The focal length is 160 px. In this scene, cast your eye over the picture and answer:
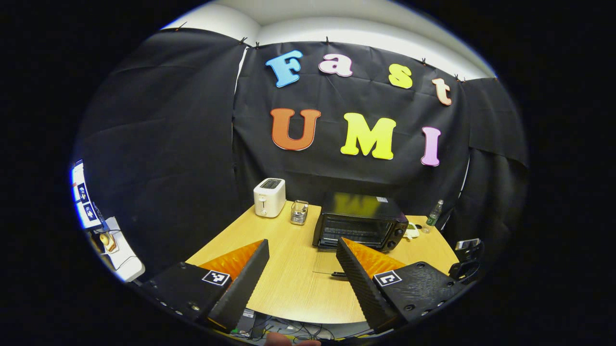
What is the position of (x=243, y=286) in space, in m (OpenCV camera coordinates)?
(-0.041, 0.081, 0.069)

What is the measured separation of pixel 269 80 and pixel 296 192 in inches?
34.84

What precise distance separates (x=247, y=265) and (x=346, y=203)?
0.495 m

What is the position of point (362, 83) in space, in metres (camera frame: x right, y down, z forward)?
(0.355, -0.684, 0.778)

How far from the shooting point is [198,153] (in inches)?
26.72

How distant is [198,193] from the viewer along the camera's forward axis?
70.7 centimetres

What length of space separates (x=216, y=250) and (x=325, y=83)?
1.139 metres

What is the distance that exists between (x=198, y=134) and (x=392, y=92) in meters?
1.218

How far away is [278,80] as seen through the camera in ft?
2.669

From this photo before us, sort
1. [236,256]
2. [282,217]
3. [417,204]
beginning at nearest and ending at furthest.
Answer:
[236,256] → [282,217] → [417,204]

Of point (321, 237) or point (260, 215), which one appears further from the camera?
point (260, 215)

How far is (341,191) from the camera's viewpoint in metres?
0.943

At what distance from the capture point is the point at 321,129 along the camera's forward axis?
2.947 ft

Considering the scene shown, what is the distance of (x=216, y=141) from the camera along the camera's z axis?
2.541 ft

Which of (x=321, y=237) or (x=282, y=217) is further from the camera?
(x=282, y=217)

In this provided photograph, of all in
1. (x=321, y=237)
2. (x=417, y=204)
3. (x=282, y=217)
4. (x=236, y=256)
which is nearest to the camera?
(x=236, y=256)

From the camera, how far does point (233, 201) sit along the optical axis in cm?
98.8

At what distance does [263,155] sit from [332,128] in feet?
1.566

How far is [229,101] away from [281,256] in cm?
99.5

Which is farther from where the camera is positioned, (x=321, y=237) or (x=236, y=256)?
(x=321, y=237)

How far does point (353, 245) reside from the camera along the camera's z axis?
0.407 ft

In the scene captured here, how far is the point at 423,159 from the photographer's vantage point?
78.2 cm

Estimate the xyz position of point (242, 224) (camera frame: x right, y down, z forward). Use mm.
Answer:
(-289, 244, 617)
